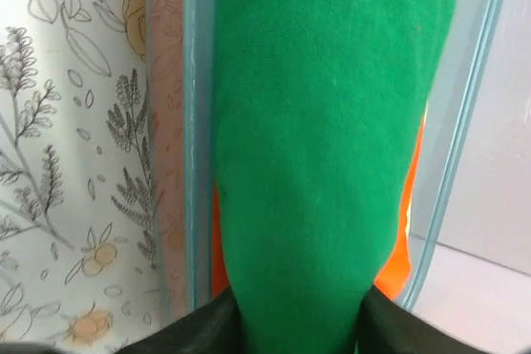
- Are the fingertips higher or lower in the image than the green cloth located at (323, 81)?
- lower
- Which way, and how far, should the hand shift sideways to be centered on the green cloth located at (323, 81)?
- right by 0.6 centimetres
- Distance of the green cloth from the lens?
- 9.4 centimetres
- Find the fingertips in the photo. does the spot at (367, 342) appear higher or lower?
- lower
